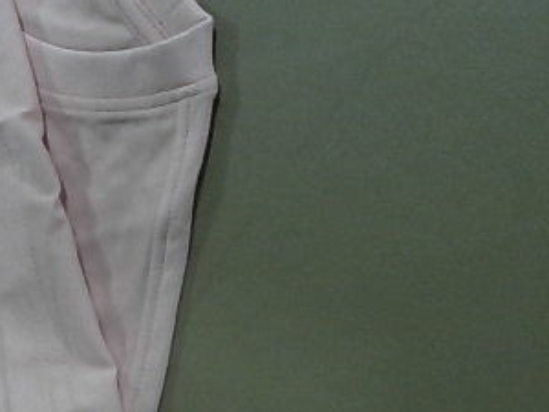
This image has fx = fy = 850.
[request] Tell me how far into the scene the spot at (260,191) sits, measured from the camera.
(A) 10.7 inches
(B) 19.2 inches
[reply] A
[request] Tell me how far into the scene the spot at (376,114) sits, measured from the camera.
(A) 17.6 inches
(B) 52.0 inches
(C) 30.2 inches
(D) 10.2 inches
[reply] D
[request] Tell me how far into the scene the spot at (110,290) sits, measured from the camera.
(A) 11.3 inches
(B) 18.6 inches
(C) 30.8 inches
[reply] A
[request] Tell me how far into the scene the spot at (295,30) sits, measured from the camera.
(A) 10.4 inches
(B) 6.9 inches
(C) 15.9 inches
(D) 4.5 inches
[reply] A
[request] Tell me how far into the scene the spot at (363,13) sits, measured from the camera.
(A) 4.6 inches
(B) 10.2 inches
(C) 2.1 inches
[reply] B
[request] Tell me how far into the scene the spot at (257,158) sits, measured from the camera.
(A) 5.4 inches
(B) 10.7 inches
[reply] B
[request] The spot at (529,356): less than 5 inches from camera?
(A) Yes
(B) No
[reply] B
